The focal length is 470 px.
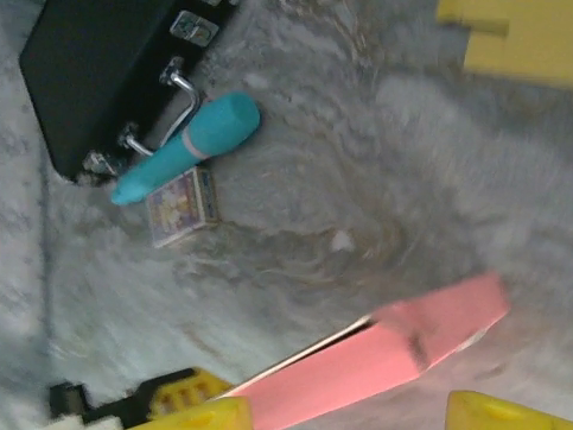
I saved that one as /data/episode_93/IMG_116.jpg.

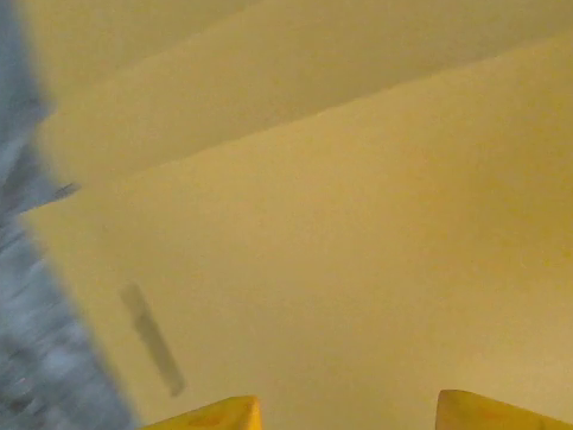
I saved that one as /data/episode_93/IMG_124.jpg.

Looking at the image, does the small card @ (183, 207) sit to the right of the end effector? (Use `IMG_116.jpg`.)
No
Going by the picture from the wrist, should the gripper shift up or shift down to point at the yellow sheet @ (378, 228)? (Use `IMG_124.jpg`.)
The answer is up.
